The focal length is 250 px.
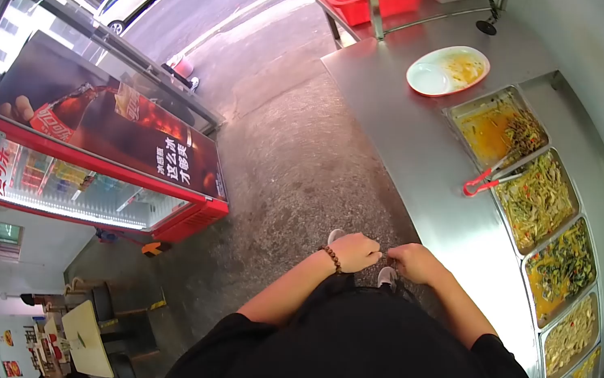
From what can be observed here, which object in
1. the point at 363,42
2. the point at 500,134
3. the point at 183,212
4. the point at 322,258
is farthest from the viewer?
the point at 183,212

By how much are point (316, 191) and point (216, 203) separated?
641 millimetres

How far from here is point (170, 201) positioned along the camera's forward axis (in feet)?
4.964

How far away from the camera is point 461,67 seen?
2.180 ft

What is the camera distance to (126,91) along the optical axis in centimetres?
104.2

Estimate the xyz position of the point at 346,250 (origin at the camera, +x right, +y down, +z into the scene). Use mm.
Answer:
(84, 115, 450)

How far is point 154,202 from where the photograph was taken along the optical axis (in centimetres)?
157.2

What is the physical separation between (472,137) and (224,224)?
1626mm

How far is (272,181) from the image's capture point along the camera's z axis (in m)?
1.671

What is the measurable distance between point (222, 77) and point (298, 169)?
4.641 feet

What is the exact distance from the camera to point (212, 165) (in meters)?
1.730

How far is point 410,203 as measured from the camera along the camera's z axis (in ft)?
2.044

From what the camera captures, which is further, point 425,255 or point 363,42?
point 363,42

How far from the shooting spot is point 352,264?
44.2 cm

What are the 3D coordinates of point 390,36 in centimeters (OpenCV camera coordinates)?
(32.9, -59.5, 78.8)

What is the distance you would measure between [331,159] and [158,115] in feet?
3.705

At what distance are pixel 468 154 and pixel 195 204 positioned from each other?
1443 mm

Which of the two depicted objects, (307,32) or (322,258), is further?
(307,32)

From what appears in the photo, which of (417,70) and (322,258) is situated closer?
(322,258)

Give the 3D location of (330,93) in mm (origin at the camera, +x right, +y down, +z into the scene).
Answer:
(200, -705, 1734)

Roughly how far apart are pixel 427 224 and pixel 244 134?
157.9 centimetres

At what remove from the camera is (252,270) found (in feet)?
5.153

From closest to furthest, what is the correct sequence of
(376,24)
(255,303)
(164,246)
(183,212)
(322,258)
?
(255,303) → (322,258) → (376,24) → (183,212) → (164,246)
